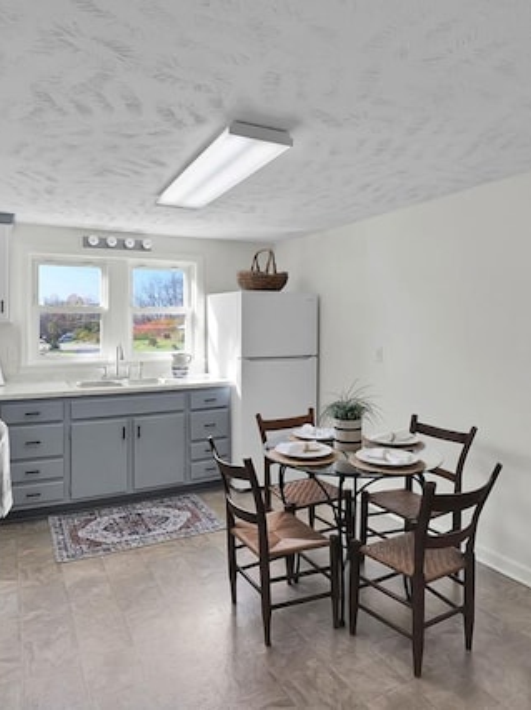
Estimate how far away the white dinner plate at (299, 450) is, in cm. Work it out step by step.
Endpoints: (273, 450), (333, 450)
Physical size ≈ 30.1 cm
Size in the image = 333 − 273 = 60 px
Focal length ≈ 490 px
Distance from the camera = focal length × physical size / size in the image = 490 × 30.1 / 60 = 245.8 cm
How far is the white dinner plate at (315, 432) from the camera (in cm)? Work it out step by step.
Endpoints: (292, 431), (334, 436)
Physical size ≈ 24.0 cm
Size in the image = √((334 − 292)² + (436 − 431)²) = 42 px
Distance from the camera = focal length × physical size / size in the image = 490 × 24.0 / 42 = 280.0 cm
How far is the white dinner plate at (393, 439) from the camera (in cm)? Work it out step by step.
Endpoints: (367, 439), (419, 439)
Physical size ≈ 28.1 cm
Size in the image = 419 − 367 = 52 px
Distance from the camera = focal length × physical size / size in the image = 490 × 28.1 / 52 = 264.8 cm
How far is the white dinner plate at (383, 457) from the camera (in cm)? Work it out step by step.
Endpoints: (354, 456), (419, 458)
Physical size ≈ 31.3 cm
Size in the image = √((419 − 354)² + (458 − 456)²) = 65 px
Distance from the camera = focal length × physical size / size in the image = 490 × 31.3 / 65 = 236.0 cm
